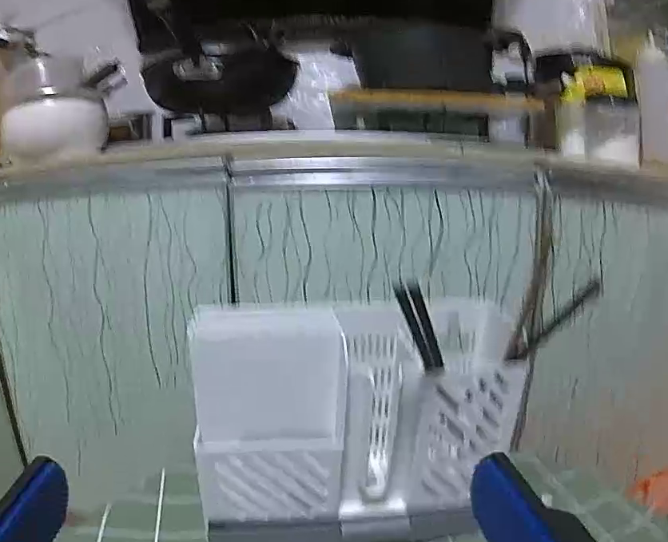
Could you estimate how far the surface at x=606, y=436 is from the camera?
(a) 0.381 m
(b) 0.740 m
(b) 0.740 m
Could you estimate how far the surface at x=167, y=330 is from the camera?
(a) 0.447 m
(b) 0.720 m
(c) 1.157 m
(b) 0.720 m
Could you estimate how far the surface at x=113, y=211 is from the camera?
(a) 1.216 m
(b) 0.680 m
(c) 2.175 m
(b) 0.680 m
Could you estimate how far the surface at x=607, y=492 is from the camera?
(a) 0.267 m
(b) 0.415 m
(c) 0.645 m
(d) 1.003 m
(b) 0.415 m
Could you estimate how far the surface at x=130, y=81 is from the camera?
(a) 1.763 m
(b) 1.183 m
(b) 1.183 m
Could you estimate how far the surface at x=502, y=65 is from the camera?
(a) 1.179 m
(b) 0.550 m
(a) 1.179 m
From this vantage point, how far off is the surface at x=113, y=44?
(a) 2.030 m
(b) 6.230 m
(c) 1.159 m
(d) 3.556 m
(c) 1.159 m
